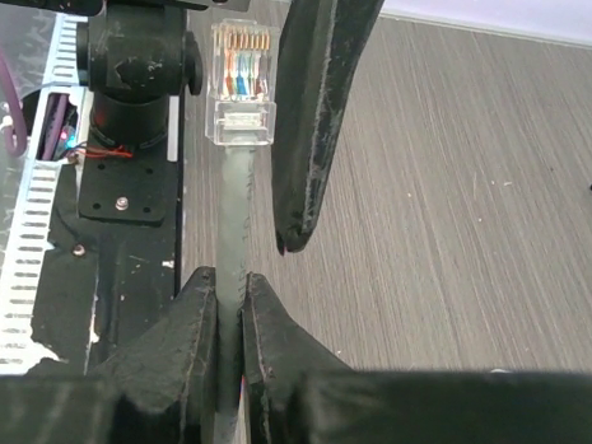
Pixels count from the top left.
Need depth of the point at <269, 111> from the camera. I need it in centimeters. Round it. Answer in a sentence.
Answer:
The point at <269, 111> appears at a camera distance of 11 centimeters.
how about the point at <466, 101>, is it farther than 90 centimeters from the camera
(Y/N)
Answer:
N.
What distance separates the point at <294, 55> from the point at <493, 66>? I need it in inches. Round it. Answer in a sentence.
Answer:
The actual distance between the point at <294, 55> and the point at <493, 66> is close to 25 inches.
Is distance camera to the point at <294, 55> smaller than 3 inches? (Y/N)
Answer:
N.
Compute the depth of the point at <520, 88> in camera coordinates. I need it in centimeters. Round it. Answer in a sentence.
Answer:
Looking through the camera, the point at <520, 88> is about 68 centimeters away.
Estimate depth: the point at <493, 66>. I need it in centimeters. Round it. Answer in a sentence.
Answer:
The estimated depth of the point at <493, 66> from the camera is 69 centimeters.
